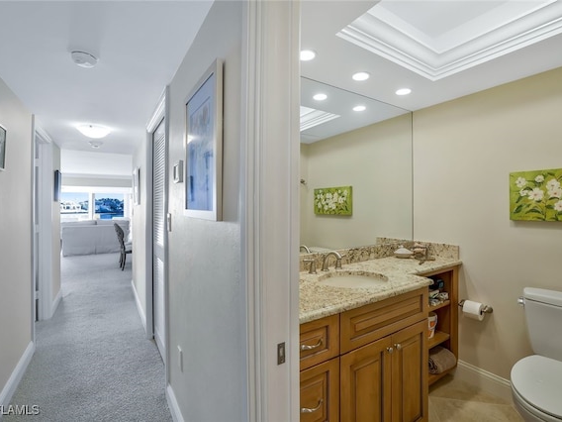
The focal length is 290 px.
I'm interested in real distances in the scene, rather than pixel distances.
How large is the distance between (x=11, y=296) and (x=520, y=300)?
140 inches

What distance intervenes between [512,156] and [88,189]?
13114 mm

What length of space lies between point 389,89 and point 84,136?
3.52 m

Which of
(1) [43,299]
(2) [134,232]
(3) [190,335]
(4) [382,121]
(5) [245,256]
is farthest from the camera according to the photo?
(2) [134,232]

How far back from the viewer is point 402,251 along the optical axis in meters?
2.39

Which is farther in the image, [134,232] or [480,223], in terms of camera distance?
[134,232]

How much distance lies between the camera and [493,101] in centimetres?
210

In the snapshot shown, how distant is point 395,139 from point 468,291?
1392mm

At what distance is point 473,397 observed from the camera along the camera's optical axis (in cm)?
208

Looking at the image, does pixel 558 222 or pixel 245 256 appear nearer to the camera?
pixel 245 256

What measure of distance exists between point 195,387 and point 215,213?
100 centimetres

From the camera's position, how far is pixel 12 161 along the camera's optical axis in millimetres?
2246

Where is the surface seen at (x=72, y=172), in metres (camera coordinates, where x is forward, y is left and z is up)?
(9.93, 6.93, 1.27)

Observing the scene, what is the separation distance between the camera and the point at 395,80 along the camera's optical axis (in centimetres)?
200

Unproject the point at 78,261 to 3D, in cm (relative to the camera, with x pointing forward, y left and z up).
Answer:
(713, 483, -119)

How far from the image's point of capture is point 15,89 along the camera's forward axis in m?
2.17

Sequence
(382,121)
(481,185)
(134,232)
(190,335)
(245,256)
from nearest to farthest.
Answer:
1. (245,256)
2. (190,335)
3. (481,185)
4. (382,121)
5. (134,232)

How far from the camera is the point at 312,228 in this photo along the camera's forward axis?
2231mm

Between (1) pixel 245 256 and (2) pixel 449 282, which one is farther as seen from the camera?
(2) pixel 449 282

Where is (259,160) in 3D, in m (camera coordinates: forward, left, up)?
(0.83, 0.06, 0.14)

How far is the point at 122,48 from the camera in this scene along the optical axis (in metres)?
1.59

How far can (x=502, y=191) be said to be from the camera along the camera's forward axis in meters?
2.05

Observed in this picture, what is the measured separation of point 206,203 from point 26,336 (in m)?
2.59
